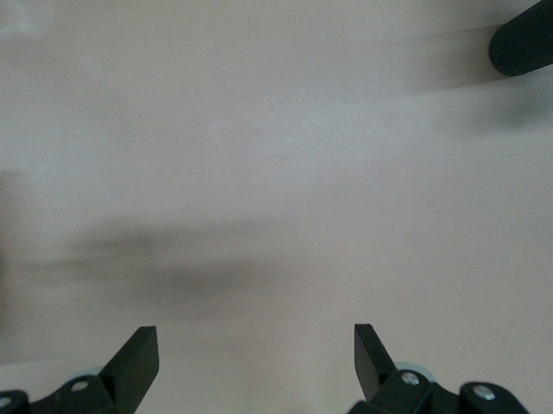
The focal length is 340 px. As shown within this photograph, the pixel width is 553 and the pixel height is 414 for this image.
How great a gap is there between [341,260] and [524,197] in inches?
14.53

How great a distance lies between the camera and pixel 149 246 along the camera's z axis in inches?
25.56

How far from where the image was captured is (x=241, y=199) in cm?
63.8

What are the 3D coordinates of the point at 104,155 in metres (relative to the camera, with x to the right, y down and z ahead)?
(-0.329, -0.100, 0.629)

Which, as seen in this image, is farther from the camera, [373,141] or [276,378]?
[276,378]

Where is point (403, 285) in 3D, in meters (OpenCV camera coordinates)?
(0.245, 0.151, 0.656)

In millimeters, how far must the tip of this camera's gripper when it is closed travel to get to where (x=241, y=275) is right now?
501

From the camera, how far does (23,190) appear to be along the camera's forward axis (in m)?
0.637

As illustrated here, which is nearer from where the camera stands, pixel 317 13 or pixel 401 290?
pixel 317 13

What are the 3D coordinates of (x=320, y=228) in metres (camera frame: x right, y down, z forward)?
(0.081, 0.038, 0.644)

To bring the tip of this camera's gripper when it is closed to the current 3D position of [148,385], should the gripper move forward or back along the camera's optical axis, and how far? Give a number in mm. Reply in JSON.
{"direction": "back", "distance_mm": 24}

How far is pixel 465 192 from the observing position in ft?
2.081

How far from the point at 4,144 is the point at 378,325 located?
2.629 feet

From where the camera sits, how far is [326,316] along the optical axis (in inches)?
26.16

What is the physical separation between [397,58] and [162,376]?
30.43 inches

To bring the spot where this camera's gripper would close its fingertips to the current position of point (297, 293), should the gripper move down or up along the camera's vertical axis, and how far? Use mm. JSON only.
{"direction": "down", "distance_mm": 109}

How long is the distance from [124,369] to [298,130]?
1.807 feet

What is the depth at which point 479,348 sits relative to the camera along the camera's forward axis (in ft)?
2.201

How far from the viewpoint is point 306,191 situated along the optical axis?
63.5 cm

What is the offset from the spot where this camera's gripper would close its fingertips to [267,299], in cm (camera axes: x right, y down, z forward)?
(-1.1, 12.1, 49.7)

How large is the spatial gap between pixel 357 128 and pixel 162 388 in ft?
2.138

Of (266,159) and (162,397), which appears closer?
(266,159)

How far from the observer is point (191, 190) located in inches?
25.04

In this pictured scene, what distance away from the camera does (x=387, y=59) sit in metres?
0.606

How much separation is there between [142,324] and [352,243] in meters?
0.450
